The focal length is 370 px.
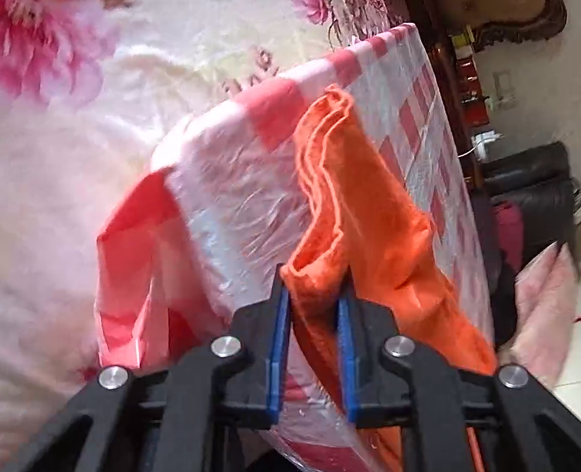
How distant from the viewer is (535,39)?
116.3 cm

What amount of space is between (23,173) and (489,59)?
175.1 centimetres

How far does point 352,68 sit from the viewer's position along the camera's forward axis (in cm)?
26.2

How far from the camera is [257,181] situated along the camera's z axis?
0.530ft

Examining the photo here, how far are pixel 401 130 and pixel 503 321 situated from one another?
1041mm

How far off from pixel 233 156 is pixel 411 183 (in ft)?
0.77

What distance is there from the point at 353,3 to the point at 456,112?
2.094 feet

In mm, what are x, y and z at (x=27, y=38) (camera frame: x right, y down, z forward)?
(-171, -116, 166)

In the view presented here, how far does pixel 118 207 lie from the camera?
15.1cm

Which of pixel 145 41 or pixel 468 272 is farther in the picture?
pixel 468 272

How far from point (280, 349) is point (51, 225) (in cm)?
17.0

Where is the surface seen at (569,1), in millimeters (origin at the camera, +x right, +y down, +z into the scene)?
(1205, -969, 1016)

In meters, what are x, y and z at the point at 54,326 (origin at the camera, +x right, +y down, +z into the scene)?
(-0.138, 0.058, 0.182)

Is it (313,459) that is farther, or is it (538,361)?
(538,361)

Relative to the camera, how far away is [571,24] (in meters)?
1.08

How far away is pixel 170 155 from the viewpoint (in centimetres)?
13.4

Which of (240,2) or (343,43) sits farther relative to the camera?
(343,43)

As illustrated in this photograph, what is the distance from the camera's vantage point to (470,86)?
1.26 meters

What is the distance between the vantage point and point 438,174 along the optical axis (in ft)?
1.51

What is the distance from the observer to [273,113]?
176 mm

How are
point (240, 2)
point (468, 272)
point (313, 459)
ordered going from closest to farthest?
1. point (313, 459)
2. point (240, 2)
3. point (468, 272)

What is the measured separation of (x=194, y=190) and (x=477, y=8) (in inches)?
62.30

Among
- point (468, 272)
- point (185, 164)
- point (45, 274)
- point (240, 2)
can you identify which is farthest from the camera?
point (468, 272)
